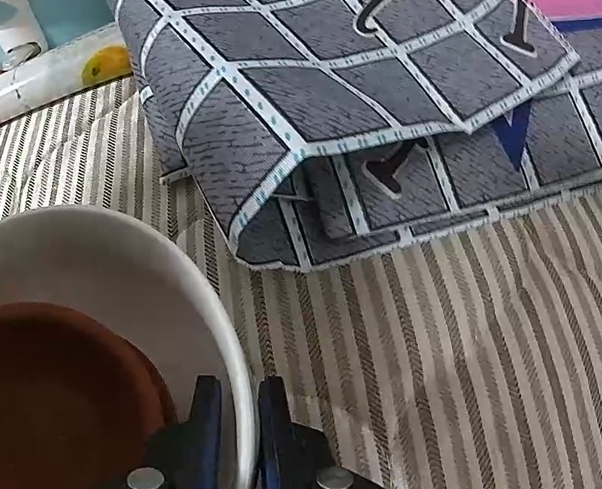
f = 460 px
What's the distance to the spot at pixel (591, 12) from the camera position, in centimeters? 16.7 cm.
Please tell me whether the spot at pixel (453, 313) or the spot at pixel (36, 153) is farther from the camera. The spot at pixel (36, 153).
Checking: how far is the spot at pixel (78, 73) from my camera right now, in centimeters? 22.1 cm.
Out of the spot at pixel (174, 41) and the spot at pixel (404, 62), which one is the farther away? The spot at pixel (404, 62).
